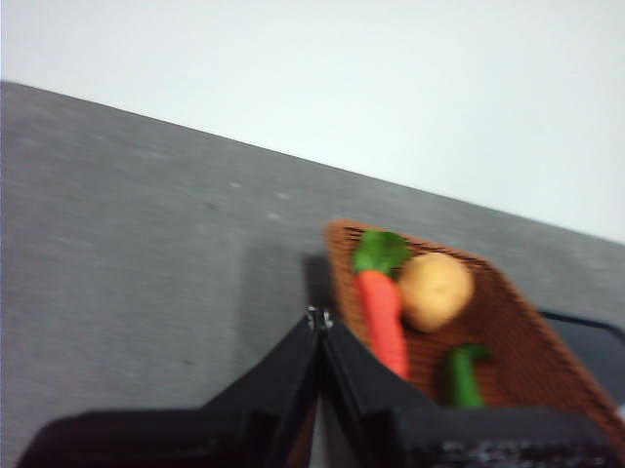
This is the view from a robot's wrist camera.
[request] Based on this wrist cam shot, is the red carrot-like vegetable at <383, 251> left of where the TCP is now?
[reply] No.
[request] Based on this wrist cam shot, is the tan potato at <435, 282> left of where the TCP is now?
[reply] No.
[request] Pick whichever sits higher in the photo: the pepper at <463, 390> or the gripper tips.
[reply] The gripper tips.
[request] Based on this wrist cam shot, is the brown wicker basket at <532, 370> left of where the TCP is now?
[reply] No.
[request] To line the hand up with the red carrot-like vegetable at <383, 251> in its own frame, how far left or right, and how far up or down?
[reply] Right by 0.057 meters, then down by 0.080 meters.
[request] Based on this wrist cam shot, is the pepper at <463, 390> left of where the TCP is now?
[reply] No.
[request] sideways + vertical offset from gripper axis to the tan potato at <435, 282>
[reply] Right by 0.096 meters, then down by 0.095 meters.
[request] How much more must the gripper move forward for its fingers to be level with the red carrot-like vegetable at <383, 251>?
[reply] 0.250 meters.
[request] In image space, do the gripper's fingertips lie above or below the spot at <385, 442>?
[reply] Above.
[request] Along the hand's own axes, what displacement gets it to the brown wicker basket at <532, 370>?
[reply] Right by 0.170 meters, then down by 0.155 meters, then forward by 0.181 meters.
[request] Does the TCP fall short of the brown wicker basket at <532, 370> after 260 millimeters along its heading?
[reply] No.
